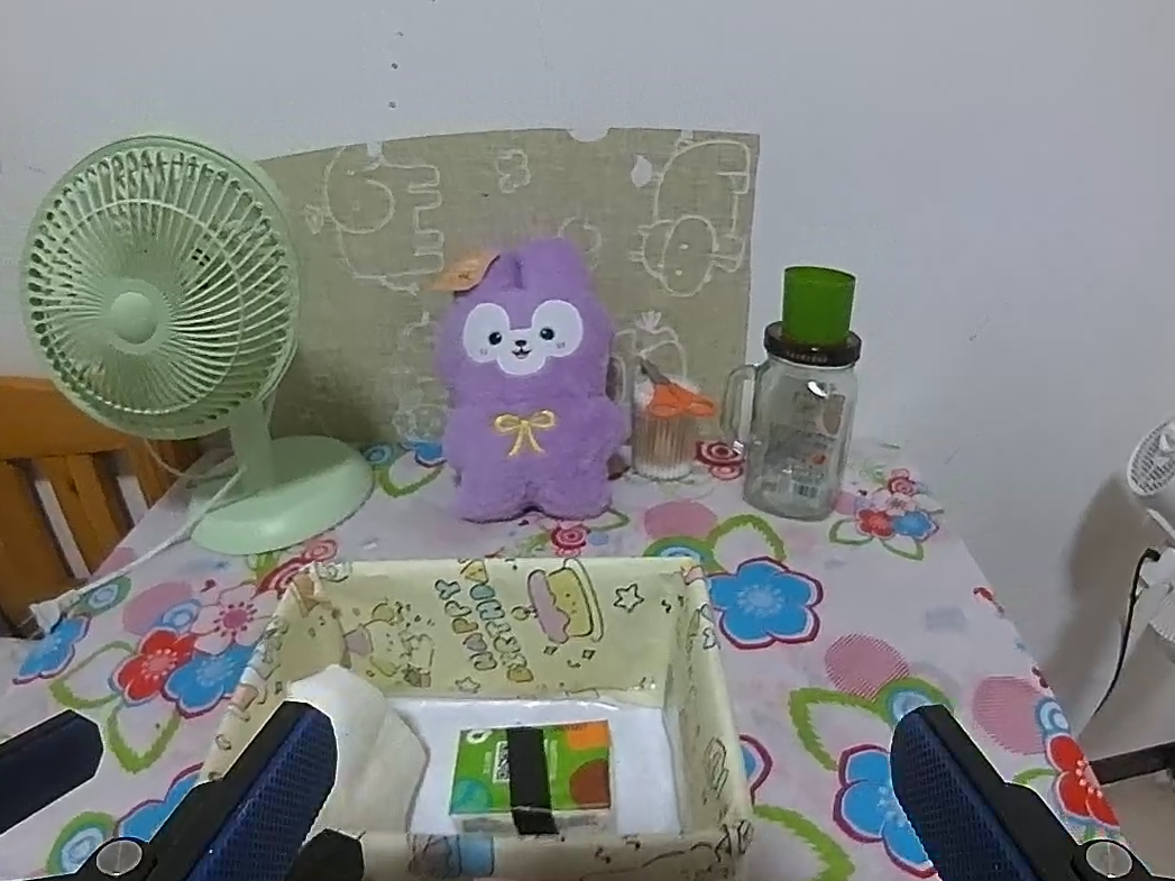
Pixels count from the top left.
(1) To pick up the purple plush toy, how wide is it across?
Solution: 0.121 m
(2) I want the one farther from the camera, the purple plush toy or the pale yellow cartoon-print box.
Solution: The purple plush toy
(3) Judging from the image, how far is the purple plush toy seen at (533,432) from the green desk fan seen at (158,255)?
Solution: 0.290 m
